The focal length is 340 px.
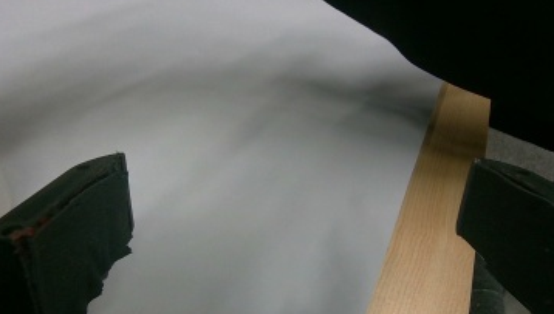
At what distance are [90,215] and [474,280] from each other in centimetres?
21.1

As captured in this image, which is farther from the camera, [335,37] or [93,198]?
[335,37]

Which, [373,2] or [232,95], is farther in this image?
[232,95]

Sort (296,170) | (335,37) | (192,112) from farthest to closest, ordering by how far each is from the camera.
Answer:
(335,37) > (192,112) > (296,170)

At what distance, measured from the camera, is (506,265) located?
0.249 feet

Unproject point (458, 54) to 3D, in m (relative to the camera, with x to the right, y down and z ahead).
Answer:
(0.110, -0.062, 0.207)

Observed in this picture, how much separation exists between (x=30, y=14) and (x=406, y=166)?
0.332 metres

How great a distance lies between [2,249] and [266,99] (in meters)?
0.212

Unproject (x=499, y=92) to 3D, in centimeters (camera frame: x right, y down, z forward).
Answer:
(14.0, -4.1, 21.6)

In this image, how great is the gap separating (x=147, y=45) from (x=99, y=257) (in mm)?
247

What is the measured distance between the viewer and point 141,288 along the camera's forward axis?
0.136m

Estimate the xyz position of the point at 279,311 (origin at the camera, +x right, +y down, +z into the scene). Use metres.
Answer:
(0.001, 0.065, 0.141)

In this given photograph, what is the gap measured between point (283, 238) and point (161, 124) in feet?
0.351

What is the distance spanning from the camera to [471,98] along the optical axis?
1.175ft

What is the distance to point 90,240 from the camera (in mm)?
67

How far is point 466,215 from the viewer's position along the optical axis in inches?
3.40

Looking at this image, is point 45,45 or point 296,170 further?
point 45,45

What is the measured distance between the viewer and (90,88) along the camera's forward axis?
0.222 meters

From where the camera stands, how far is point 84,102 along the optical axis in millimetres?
211

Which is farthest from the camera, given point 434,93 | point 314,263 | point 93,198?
point 434,93

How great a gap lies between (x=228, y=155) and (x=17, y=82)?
0.495ft

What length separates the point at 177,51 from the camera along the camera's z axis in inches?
10.97

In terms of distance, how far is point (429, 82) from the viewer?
0.320 m
